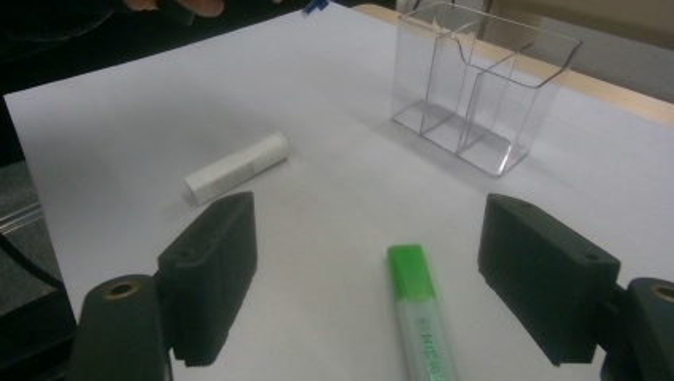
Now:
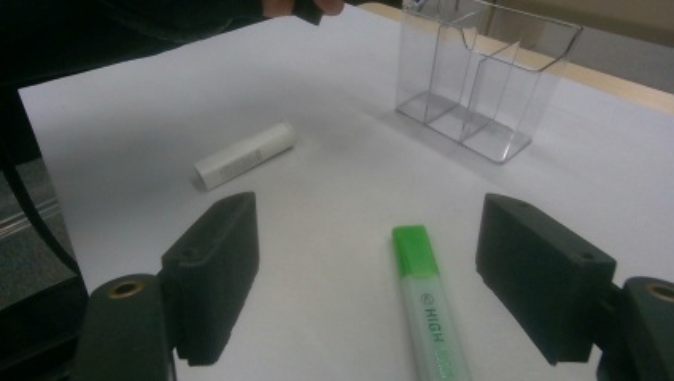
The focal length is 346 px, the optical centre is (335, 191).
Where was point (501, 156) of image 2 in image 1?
[498, 169]
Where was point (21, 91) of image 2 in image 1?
[7, 97]
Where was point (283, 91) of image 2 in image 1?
[277, 98]
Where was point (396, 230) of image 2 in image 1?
[392, 249]
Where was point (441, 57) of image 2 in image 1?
[437, 68]
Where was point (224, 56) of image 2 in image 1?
[217, 61]
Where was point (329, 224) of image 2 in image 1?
[323, 241]
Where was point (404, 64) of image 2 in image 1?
[400, 73]
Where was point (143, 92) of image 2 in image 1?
[134, 99]
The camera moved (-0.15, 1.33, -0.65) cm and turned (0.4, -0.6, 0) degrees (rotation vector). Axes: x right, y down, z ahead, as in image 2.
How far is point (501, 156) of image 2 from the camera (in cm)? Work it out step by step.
Same point in image 1: (498, 169)
Lens distortion: small
Without the rotation = (498, 169) rotated by (-0.4, 0.6, 0) degrees = (502, 171)
Shift in y = 171 − 156 = 15 px
Pixels from centre = 171 − 191 = -20 px
Depth = (focal length × move down − pixels from centre × move ahead) ÷ shift = (346 × 1.33 − (-20) × (-0.65)) ÷ 15 = (460.18 − 13) ÷ 15 = 447.18 ÷ 15 = 29.8 cm
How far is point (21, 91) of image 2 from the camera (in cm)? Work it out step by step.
Same point in image 1: (7, 97)
Lens distortion: small
Without the rotation = (7, 97) rotated by (-0.4, 0.6, 0) degrees = (14, 100)
Shift in y = 100 − 91 = 9 px, too small to triangulate
Depth ≈ 41.4 cm
